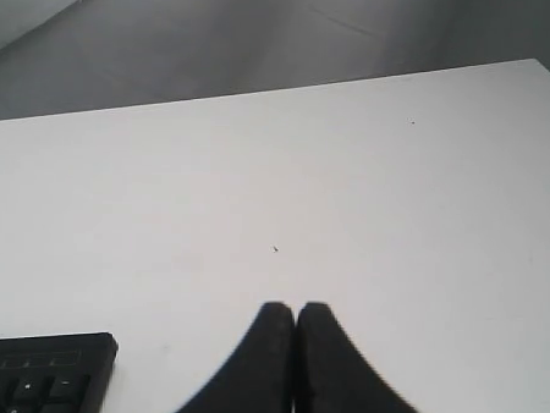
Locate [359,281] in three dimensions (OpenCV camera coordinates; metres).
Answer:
(0.054, 0.048, 0.379)

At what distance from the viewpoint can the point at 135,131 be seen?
2.028ft

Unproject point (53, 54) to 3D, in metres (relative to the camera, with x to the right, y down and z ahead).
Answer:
(-0.318, -0.219, 0.879)

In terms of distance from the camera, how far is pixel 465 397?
0.299 meters

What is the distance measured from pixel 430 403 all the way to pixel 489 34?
0.648 meters

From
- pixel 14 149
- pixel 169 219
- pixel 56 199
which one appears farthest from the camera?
pixel 14 149

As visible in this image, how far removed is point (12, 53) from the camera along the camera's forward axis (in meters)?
0.881

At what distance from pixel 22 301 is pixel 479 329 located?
11.50 inches

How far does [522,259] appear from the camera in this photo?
0.379 metres

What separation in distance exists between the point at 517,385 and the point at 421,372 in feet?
0.155

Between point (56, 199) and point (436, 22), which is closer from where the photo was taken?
point (56, 199)

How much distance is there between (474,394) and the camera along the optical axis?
0.984 ft

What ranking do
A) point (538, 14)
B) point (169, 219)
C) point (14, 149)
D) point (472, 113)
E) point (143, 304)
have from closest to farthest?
point (143, 304) → point (169, 219) → point (472, 113) → point (14, 149) → point (538, 14)

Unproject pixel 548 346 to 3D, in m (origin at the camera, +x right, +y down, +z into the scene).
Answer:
(0.145, 0.074, 0.319)

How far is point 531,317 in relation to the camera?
338 mm

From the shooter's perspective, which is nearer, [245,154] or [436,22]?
[245,154]

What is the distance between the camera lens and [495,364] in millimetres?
313

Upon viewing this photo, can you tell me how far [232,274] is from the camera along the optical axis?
15.80 inches

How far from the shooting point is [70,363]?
0.319 meters

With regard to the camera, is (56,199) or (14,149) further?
(14,149)

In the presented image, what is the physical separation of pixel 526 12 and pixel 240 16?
0.381 metres

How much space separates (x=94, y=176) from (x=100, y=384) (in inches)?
10.51

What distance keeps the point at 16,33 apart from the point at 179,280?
62.2cm
